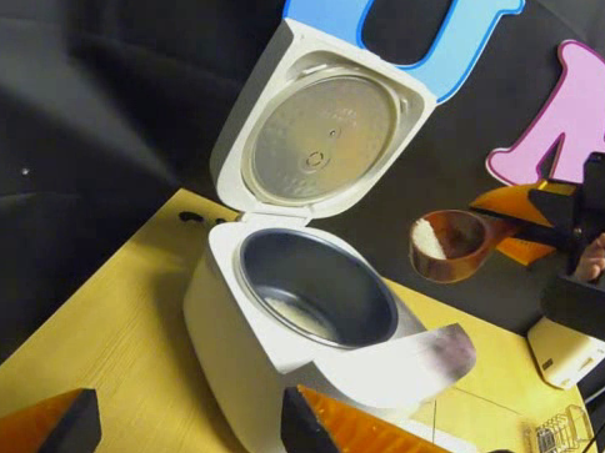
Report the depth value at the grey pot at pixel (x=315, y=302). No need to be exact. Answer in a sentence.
I'd say 22 inches.

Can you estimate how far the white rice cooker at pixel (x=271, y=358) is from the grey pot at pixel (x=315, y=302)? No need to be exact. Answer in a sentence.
The distance is about 10 inches.

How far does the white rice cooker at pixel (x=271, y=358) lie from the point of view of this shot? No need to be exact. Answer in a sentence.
Its depth is about 12 inches.

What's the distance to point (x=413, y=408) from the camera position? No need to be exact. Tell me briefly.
Close to 12 inches.

